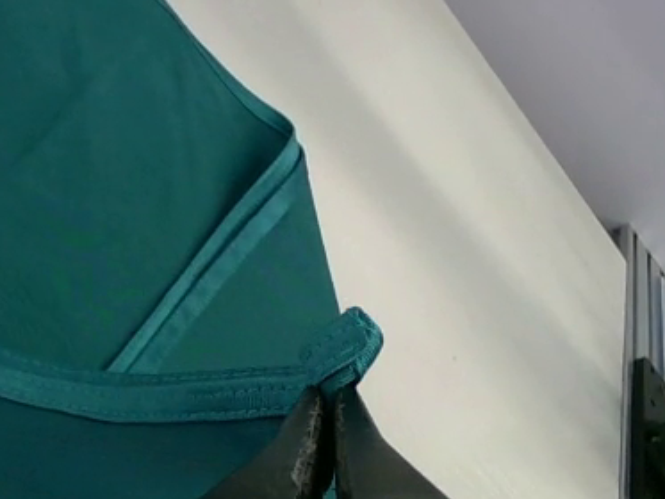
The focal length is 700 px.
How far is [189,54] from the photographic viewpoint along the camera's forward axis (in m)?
0.35

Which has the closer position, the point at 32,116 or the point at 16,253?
the point at 16,253

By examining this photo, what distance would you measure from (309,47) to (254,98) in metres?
0.09

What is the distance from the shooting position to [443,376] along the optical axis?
0.39 m

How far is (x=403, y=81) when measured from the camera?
515 millimetres

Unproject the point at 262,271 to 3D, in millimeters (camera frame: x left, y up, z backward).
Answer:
(31, -10, -314)

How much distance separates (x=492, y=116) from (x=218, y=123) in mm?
345

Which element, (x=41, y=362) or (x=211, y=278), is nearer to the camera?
(x=41, y=362)

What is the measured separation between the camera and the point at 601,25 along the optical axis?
0.67 meters

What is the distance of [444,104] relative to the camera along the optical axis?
0.55 meters

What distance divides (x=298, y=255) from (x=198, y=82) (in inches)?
3.76

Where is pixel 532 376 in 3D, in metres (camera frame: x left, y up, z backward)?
(-0.134, -0.086, -0.463)

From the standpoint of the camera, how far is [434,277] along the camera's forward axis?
0.43 meters

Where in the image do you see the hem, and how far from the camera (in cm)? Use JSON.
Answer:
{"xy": [348, 350], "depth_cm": 15.4}

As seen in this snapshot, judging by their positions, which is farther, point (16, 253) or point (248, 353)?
point (248, 353)

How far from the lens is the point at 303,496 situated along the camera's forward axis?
8.8 centimetres

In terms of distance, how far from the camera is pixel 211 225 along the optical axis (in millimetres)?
305

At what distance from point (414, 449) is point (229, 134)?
17.8 cm
